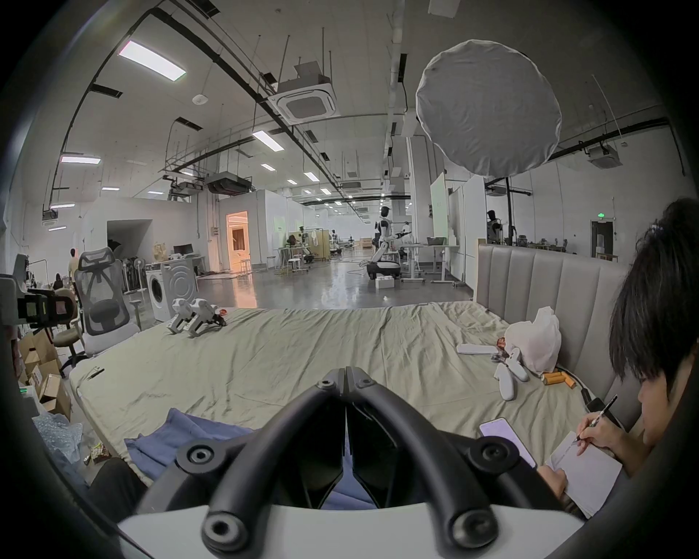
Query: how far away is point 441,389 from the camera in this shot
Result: approximately 0.474 meters
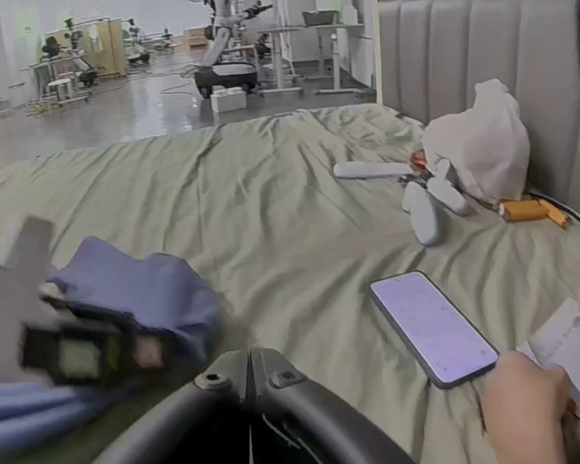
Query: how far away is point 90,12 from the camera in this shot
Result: approximately 5.999 meters
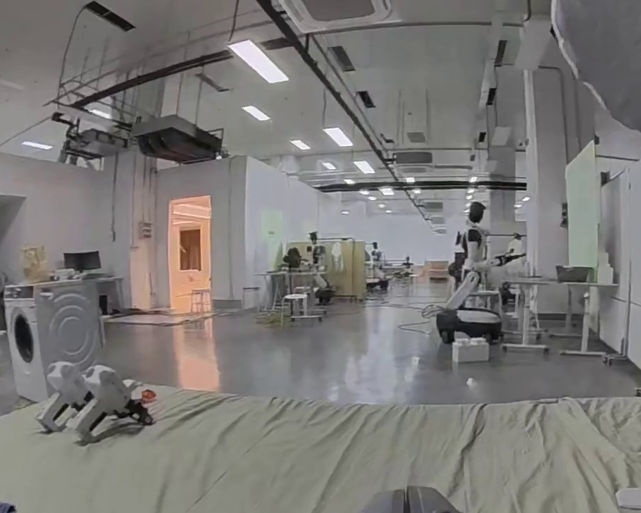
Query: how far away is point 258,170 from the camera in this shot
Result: approximately 8.019 meters
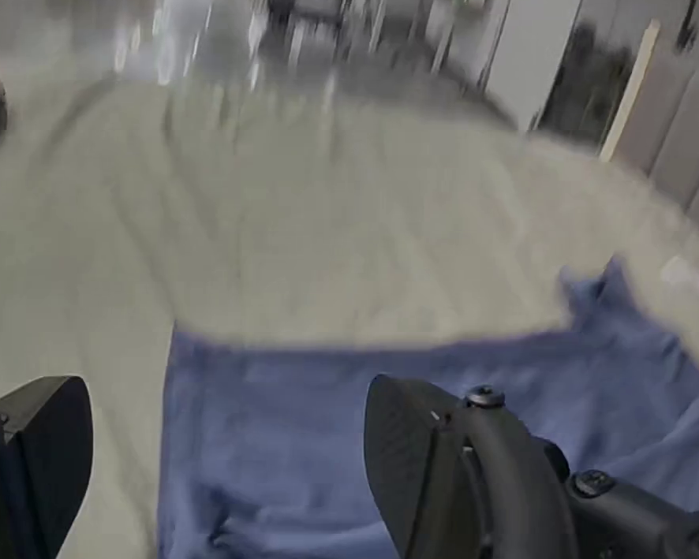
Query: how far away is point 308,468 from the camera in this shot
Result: approximately 0.299 meters
